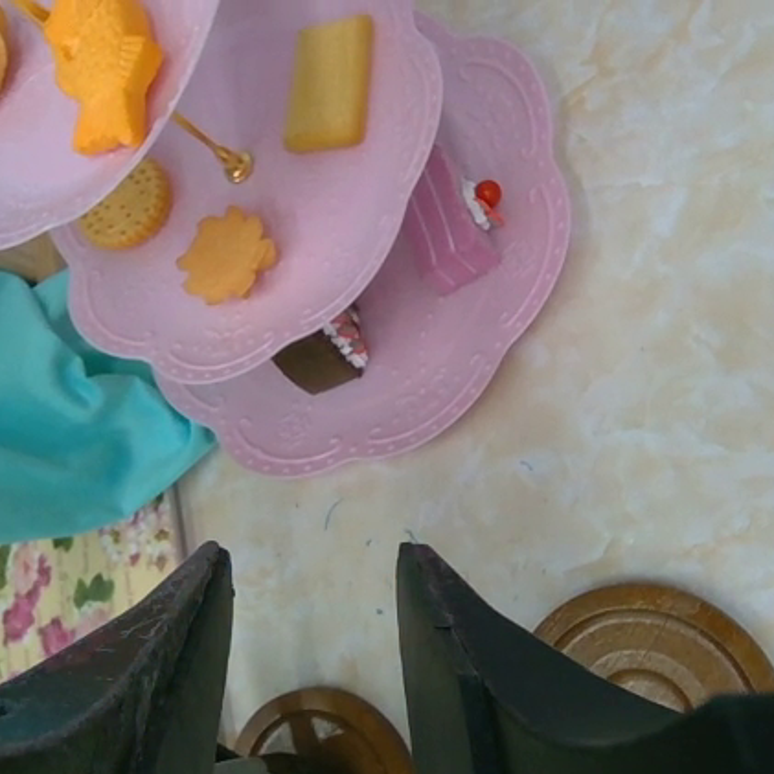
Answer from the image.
the orange cookie at column 232, row 252 how wide
A. 4 centimeters
B. 8 centimeters
Answer: A
